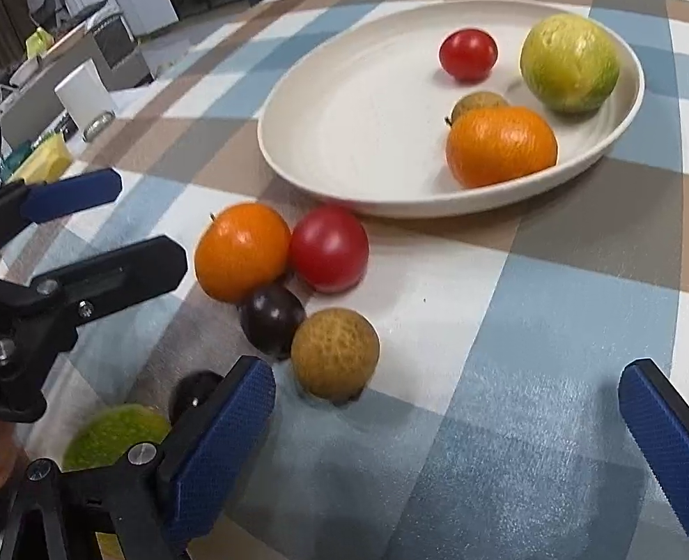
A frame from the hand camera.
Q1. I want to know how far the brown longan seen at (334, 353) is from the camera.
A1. Maybe 122 millimeters.

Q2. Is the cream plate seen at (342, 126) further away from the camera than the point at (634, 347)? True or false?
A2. true

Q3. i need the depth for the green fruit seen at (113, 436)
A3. I'd estimate 116 millimeters.

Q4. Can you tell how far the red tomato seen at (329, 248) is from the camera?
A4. About 144 millimeters.

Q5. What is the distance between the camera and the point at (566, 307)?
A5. I'd say 126 millimeters.

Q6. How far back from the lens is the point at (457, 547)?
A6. Close to 98 millimeters.

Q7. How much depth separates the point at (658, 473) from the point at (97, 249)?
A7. Close to 187 millimeters.

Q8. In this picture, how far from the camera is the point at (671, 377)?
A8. 98 millimeters or so.

